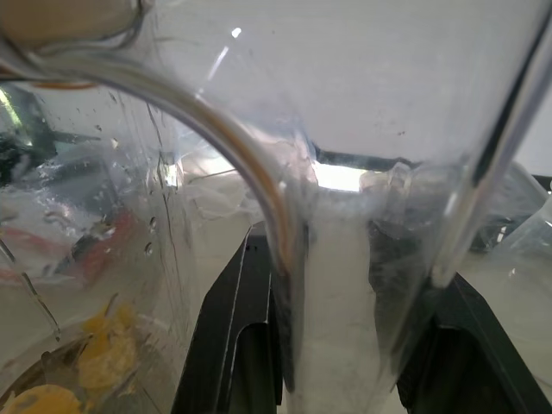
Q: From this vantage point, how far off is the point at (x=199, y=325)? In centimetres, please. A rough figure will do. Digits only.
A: 6
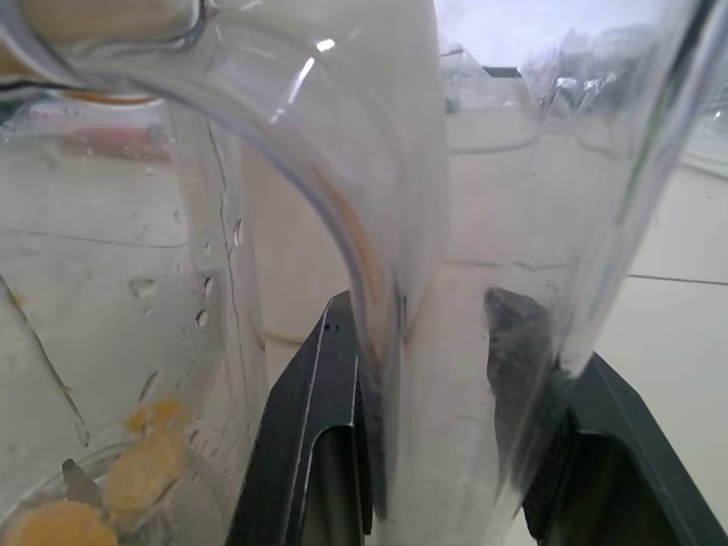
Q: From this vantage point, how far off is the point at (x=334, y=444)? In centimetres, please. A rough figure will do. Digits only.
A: 6
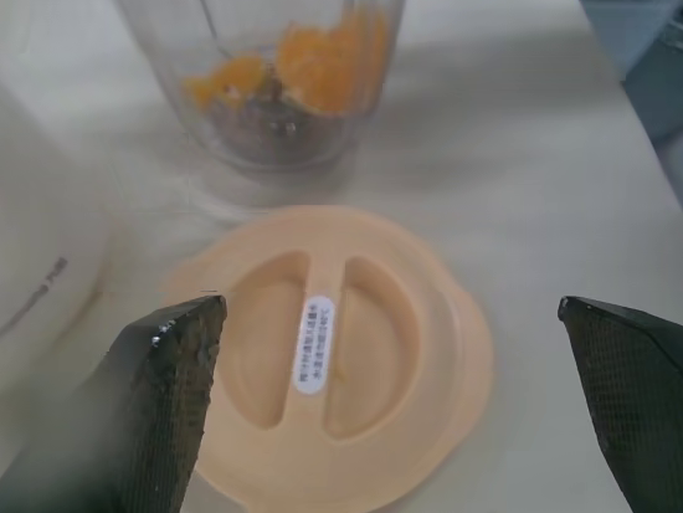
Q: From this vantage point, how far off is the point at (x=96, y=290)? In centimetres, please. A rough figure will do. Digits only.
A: 22
